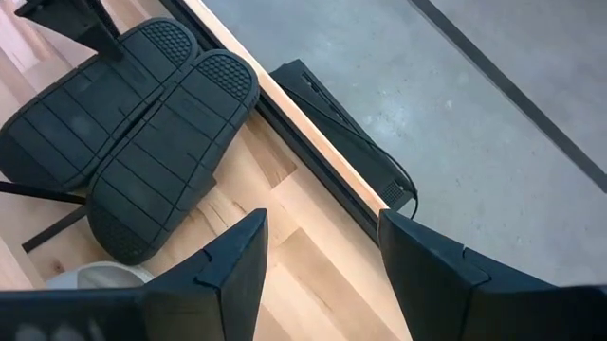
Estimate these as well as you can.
the spot at pixel column 29, row 42 distance from viewpoint = 37.1 centimeters
camera range to the spot at pixel column 120, row 249 = 29.9 centimeters
more distant: the spot at pixel column 467, row 98 or the spot at pixel column 343, row 215 = the spot at pixel column 467, row 98
foreground pick, the spot at pixel column 540, row 237 vs the spot at pixel column 103, row 28 = the spot at pixel column 103, row 28
